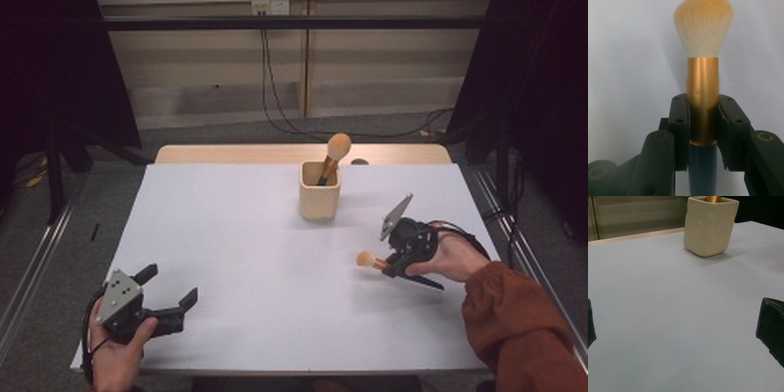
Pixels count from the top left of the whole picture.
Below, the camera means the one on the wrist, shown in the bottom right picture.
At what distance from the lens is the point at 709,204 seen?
32.9cm

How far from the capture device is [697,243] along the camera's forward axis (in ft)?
1.246

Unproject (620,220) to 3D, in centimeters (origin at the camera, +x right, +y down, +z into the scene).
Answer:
(-55.8, -62.2, 143.5)

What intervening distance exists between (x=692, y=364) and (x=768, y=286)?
0.700ft

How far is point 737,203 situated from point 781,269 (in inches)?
6.17

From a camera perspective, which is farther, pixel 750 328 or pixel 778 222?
pixel 778 222

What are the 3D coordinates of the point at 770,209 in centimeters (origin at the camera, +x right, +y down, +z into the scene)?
(43.3, -44.1, 100.1)

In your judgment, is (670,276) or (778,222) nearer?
(670,276)

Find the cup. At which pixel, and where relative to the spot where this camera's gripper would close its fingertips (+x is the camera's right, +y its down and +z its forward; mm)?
(709, 227), offset (52, -135, 238)

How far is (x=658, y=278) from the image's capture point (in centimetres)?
30.7

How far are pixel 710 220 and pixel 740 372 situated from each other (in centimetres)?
26.8

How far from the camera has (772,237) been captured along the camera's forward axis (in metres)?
0.565

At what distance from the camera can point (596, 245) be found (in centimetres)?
39.6

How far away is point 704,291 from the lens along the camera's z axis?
0.291 meters

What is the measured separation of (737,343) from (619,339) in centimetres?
13.4

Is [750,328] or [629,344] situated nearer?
[629,344]

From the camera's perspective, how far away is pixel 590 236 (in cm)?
131.9

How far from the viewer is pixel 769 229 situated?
632 millimetres
